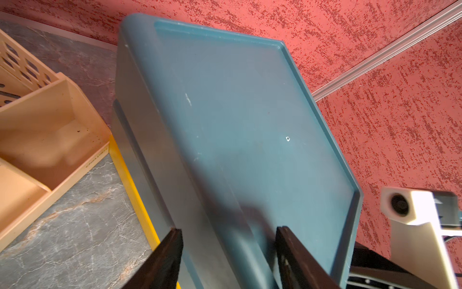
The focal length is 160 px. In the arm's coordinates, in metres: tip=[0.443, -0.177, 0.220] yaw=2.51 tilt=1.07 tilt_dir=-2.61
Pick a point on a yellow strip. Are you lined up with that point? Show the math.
Yellow strip: pixel (145, 227)
Spot straight below the gripper: (229, 235)
Offset right in the image ~ -0.012 m
Offset up in the image ~ 0.008 m
Image right, in the arm's axes = (cos(yaw), sin(yaw)) = (cos(2.51), sin(2.51)) = (-0.807, 0.590)
Image up, in the arm's axes = (-sin(yaw), cos(yaw)) = (-0.590, -0.807)
Move = offset right * image right + offset up * image up = -0.012 * (-0.807, 0.590) + 0.008 * (-0.590, -0.807) = (0.005, -0.014) m
Target = tip + move = (0.443, -0.177) + (0.005, -0.014) = (0.448, -0.191) m
Length of the move = sqrt(0.005**2 + (-0.014)**2) = 0.015 m
Lined up (within 0.02 m)? 0.015 < 0.02, so yes
